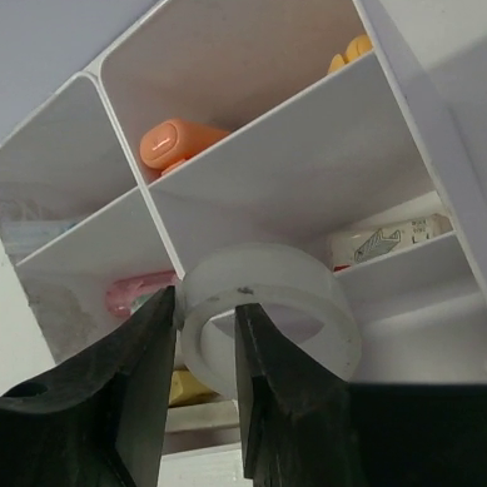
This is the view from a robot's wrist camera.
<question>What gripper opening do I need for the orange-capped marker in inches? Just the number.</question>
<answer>0.6</answer>
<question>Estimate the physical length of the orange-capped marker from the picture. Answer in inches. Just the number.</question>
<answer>1.1</answer>
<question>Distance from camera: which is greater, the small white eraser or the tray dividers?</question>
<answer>small white eraser</answer>
